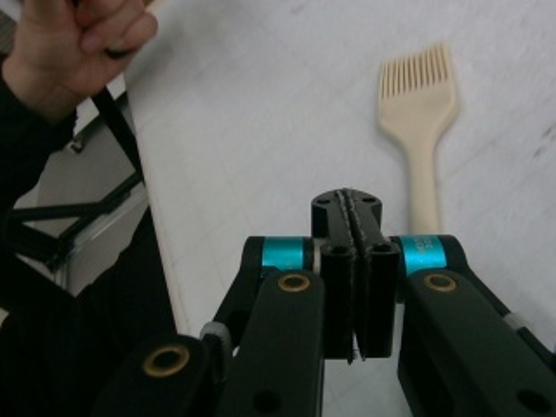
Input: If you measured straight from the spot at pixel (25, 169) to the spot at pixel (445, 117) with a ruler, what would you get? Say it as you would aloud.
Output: Fourteen inches
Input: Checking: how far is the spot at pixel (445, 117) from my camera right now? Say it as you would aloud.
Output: Six inches
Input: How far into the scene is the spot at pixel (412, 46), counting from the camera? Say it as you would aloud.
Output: Seven inches
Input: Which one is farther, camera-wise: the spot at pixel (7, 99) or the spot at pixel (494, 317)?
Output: The spot at pixel (7, 99)
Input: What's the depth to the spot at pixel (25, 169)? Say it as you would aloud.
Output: Thirteen inches
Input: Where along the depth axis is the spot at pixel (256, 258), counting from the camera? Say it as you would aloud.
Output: Three inches
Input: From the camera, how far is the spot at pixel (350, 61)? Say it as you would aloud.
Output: Eight inches
